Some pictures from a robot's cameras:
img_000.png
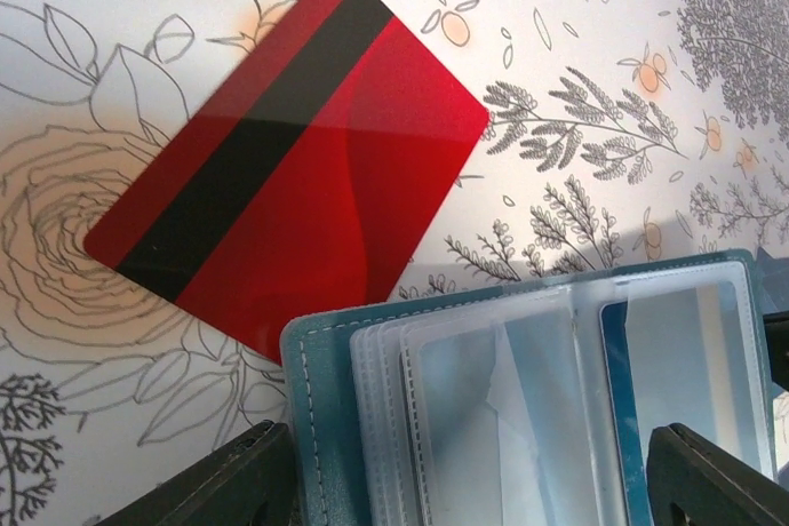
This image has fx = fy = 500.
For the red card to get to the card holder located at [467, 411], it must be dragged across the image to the right.
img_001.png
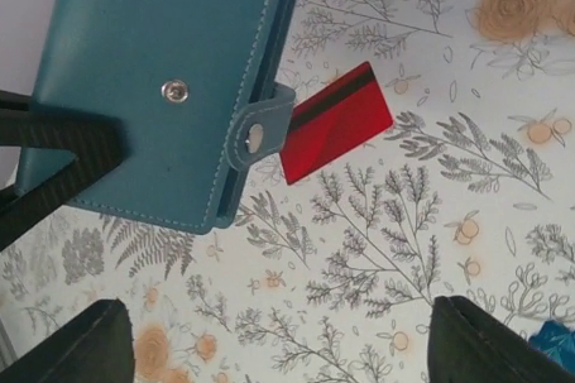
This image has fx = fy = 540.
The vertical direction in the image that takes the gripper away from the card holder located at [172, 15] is down.
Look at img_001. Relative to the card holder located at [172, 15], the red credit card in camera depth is farther.
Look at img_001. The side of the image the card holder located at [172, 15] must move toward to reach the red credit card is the right.
